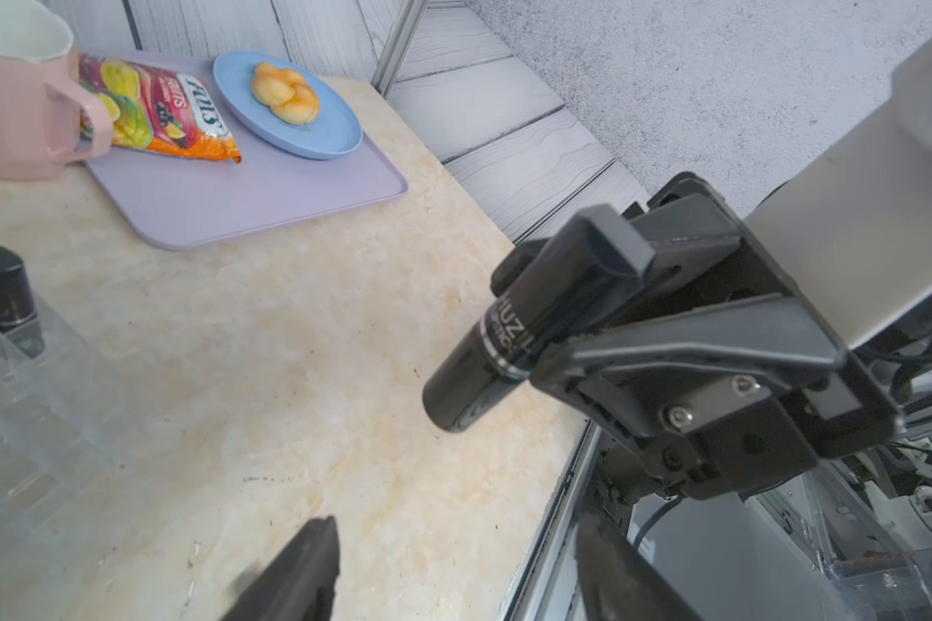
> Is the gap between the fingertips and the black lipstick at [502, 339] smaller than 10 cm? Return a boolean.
True
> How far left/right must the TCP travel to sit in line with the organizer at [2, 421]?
Left 26.5 cm
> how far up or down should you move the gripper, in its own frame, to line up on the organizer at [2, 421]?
Down 7.0 cm
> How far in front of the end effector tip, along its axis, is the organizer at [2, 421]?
About 11.4 cm
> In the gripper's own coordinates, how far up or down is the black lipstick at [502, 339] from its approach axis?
Up 3.8 cm
